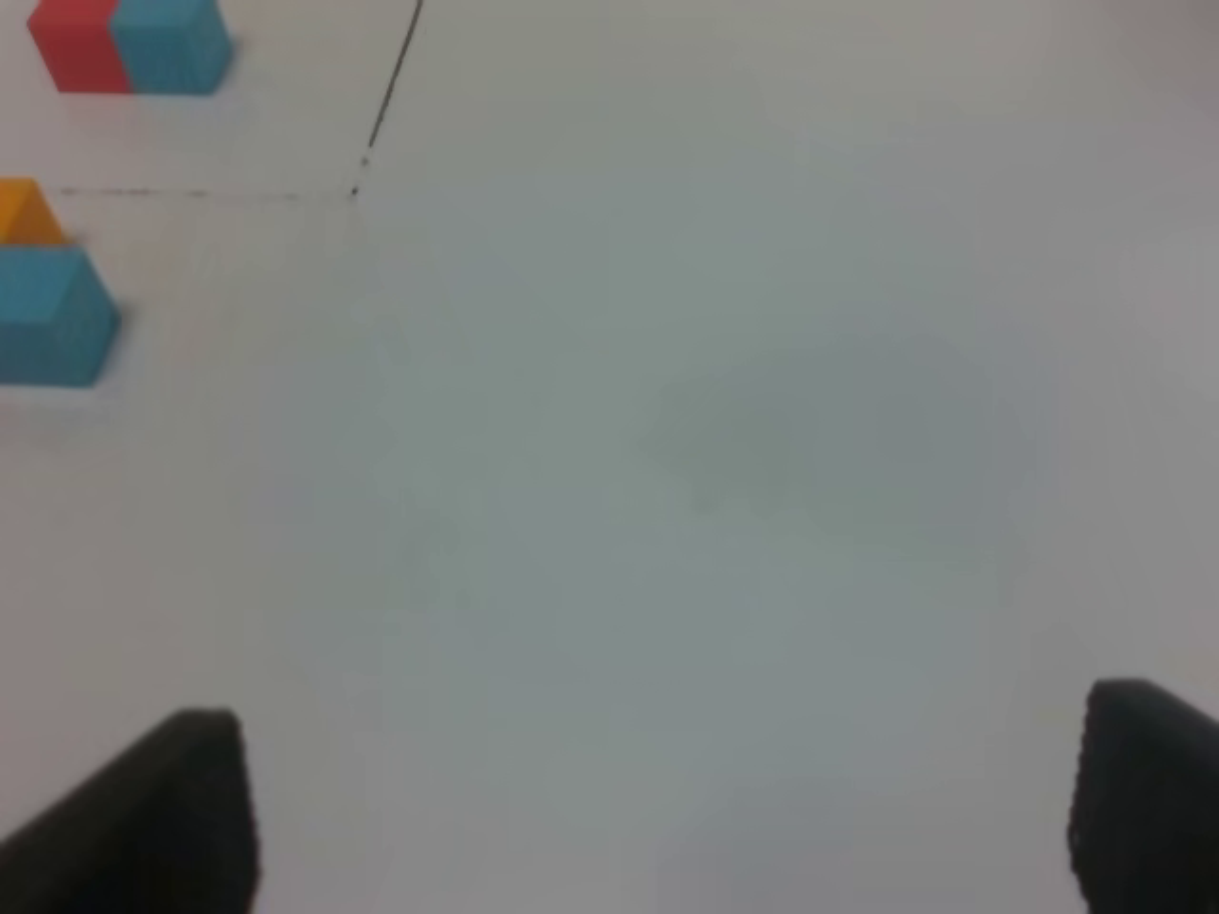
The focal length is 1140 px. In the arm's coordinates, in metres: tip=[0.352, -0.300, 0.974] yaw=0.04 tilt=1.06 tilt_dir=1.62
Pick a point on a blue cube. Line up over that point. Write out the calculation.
Blue cube: pixel (48, 313)
Where the gripper would land: below the image
Error right in the image: about -0.215 m
Error up in the image: about 0.266 m
Image right, in the arm's axes = (cos(yaw), sin(yaw)) = (cos(0.04), sin(0.04)) = (0.999, 0.040)
Image up, in the arm's axes = (-sin(yaw), cos(yaw)) = (-0.040, 0.999)
Move = error right * image right + error up * image up = -0.215 * (0.999, 0.040) + 0.266 * (-0.040, 0.999) = (-0.225, 0.257) m
Target = tip + move = (0.352, -0.300) + (-0.225, 0.257) = (0.127, -0.043) m
Distance to move = sqrt((-0.225)^2 + 0.257^2) = 0.342 m
Already lined up (within 0.02 m)? 0.342 >= 0.02, so no
